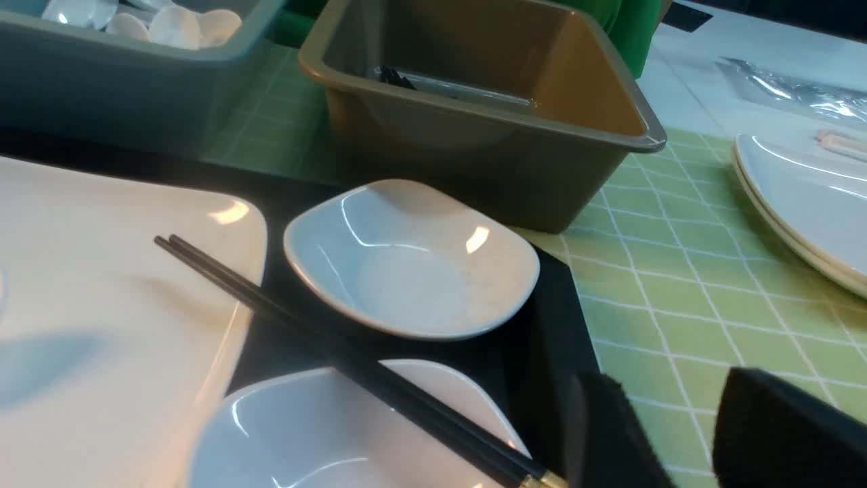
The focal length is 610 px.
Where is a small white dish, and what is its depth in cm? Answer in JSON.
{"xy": [414, 263], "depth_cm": 35.8}
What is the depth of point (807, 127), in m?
0.788
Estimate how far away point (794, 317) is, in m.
0.404
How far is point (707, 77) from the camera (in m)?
0.900
